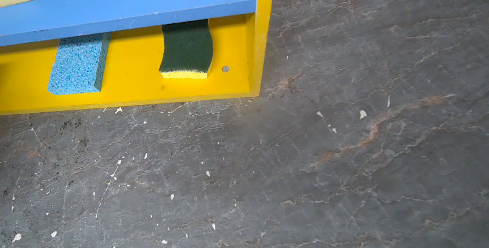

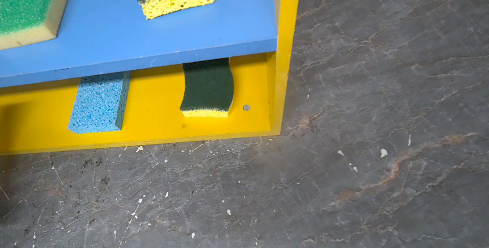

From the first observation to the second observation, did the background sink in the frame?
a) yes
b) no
a
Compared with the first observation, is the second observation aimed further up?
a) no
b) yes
b
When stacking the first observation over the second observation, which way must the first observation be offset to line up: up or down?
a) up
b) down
b
